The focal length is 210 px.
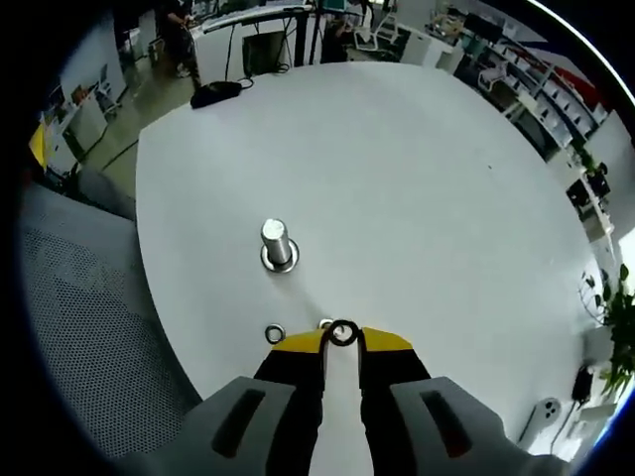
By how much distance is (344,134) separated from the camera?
29.7 centimetres

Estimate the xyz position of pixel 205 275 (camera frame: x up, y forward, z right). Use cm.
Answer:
(-3.8, 18.5, -12.9)

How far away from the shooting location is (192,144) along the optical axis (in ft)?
0.846

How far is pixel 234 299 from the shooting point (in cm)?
18.0

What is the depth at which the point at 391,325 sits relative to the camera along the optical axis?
0.189 meters

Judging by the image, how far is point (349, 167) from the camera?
0.266 meters

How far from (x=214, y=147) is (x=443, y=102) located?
1.888 ft

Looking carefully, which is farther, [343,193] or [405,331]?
[343,193]

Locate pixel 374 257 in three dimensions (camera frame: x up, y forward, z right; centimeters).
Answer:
(-2.0, 21.8, 4.5)

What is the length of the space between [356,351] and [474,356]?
0.512 feet

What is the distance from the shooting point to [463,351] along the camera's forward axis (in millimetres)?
183

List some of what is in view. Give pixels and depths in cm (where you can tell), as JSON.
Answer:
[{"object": "grey mesh chair", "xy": [78, 327]}, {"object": "loose washer", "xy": [275, 333], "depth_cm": 17.3}, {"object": "dark washer", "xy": [342, 333]}, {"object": "larger stud", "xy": [278, 244], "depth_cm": 14.9}, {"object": "small threaded stud", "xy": [325, 323]}, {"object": "white round table", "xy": [417, 170], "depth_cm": 28.6}]

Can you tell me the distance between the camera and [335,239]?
220 millimetres

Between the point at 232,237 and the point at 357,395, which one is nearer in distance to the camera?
the point at 357,395

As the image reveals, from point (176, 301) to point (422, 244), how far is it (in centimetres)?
28.4

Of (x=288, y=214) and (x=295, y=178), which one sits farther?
(x=295, y=178)

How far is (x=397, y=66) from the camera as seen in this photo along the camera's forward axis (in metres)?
0.526

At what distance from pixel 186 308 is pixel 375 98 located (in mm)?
486
